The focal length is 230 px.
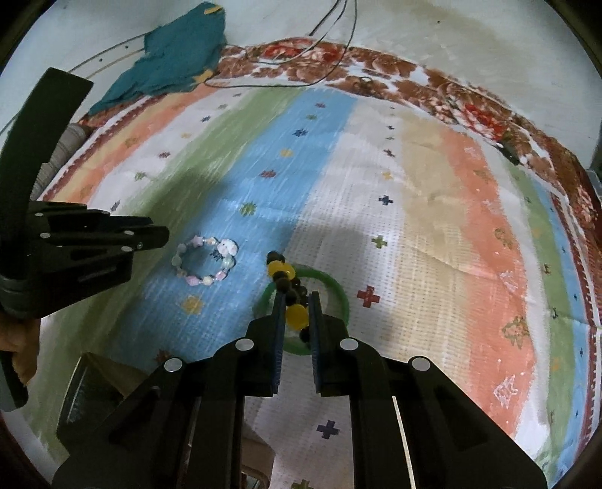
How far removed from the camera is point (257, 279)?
0.647 ft

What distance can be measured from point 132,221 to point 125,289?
8.1cm

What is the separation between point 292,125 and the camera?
34.5 centimetres

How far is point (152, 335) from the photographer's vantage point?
162 millimetres

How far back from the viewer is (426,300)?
18.3cm

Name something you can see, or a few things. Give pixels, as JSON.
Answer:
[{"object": "green bangle", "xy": [341, 297]}, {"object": "dark box", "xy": [88, 395]}]

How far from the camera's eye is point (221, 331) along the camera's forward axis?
172 millimetres

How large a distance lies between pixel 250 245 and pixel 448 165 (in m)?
0.334

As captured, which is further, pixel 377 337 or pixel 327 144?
pixel 327 144

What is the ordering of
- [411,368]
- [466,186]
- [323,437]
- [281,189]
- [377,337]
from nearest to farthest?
[411,368], [323,437], [377,337], [281,189], [466,186]

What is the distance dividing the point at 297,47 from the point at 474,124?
627mm

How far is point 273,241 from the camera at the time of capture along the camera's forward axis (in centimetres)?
21.8

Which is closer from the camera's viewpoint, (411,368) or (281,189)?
(411,368)

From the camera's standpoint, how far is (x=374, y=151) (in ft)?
1.010

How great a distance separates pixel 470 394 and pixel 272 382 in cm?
20.0

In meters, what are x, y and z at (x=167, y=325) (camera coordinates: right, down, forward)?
(-0.116, 0.069, 0.170)

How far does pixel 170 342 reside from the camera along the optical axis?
0.162 metres

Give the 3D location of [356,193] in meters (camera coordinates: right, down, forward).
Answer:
(0.063, -0.059, 0.253)
